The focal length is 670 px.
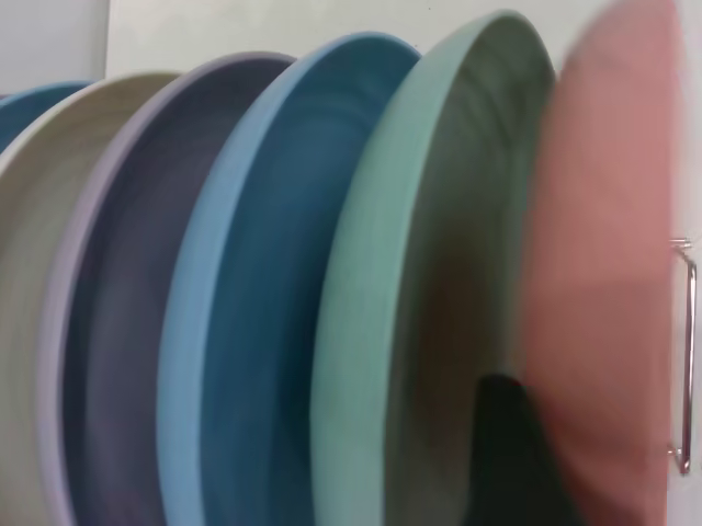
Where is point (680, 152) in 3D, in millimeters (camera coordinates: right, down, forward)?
(135, -50, 284)

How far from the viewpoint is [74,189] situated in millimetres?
210

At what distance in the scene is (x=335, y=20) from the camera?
1.167 feet

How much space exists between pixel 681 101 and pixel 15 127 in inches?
10.15

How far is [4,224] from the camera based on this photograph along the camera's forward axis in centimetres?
19.2

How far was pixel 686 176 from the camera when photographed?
0.283m

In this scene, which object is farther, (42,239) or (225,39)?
(225,39)

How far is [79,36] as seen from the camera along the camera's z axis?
42.8cm

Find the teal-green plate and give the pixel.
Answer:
[439,274]

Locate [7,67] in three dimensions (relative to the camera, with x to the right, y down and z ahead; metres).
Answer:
(-0.222, -0.129, 0.429)

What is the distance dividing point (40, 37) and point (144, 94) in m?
0.257

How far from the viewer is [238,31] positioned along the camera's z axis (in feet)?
1.246

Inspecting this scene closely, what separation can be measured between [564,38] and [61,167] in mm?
221

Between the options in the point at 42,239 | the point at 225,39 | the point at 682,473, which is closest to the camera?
the point at 42,239

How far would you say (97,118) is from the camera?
0.689 ft

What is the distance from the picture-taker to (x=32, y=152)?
19.2 cm

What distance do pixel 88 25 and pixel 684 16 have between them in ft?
1.123
